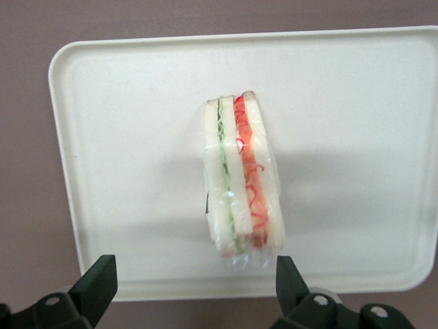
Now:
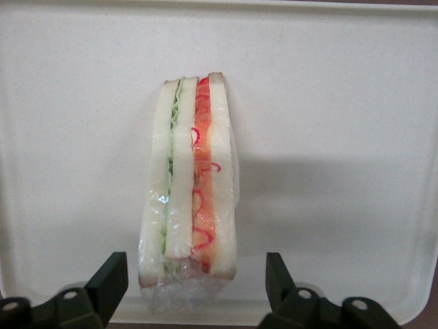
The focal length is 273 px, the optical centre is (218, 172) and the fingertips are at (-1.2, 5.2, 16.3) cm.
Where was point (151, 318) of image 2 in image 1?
[201, 293]
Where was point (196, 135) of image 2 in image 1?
[241, 144]
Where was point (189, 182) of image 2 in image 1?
[242, 180]
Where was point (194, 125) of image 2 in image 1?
[238, 136]
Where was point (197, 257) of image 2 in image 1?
[257, 233]
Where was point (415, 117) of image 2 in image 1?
[412, 114]
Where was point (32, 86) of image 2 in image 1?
[101, 112]
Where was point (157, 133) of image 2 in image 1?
[210, 144]
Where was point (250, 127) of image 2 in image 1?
[277, 132]
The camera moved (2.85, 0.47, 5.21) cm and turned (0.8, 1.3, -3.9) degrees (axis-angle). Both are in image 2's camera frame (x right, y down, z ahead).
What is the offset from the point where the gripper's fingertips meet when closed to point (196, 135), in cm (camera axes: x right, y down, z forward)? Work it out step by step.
Match in image 1: (241, 144)
Lens distortion: small
Without the rotation = (241, 144) rotated by (-0.8, -1.3, 3.9) degrees = (236, 149)
Shift in x = 236 - 196 = 40 px
Pixels from centre = 236 - 218 = 18 px
Depth = (focal length * move right - pixels from centre * move ahead) / shift = (273 * 2.85 - 18 * 5.21) / 40 = (778.05 - 93.78) / 40 = 684.27 / 40 = 17.1 cm
Right of the camera = (x - centre x) * depth / focal length = (196 - 218) * 17.1 / 273 = -1.4 cm
Down from the camera = (y - centre y) * depth / focal length = (135 - 172) * 17.1 / 273 = -2.3 cm
From the fingertips = (right, down, depth) - fingertips = (-1.4, -2.3, 17.1) - (-1.2, 5.2, 16.3) = (-0.2, -7.5, 0.8) cm
Between the fingers? no
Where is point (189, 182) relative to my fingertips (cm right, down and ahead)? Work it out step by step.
Match in image 1: (242, 180)
Lens distortion: small
Without the rotation = (242, 180) rotated by (-0.8, -1.3, 3.9) degrees = (235, 185)
Shift in x = 235 - 189 = 46 px
Pixels from centre = 235 - 218 = 17 px
Depth = (focal length * move right - pixels from centre * move ahead) / shift = (273 * 2.85 - 17 * 5.21) / 46 = (778.05 - 88.57) / 46 = 689.48 / 46 = 15.0 cm
Right of the camera = (x - centre x) * depth / focal length = (189 - 218) * 15.0 / 273 = -1.6 cm
Down from the camera = (y - centre y) * depth / focal length = (182 - 172) * 15.0 / 273 = 0.5 cm
From the fingertips = (right, down, depth) - fingertips = (-1.6, 0.5, 15.0) - (-1.2, 5.2, 16.3) = (-0.4, -4.7, -1.3) cm
Between the fingers? no
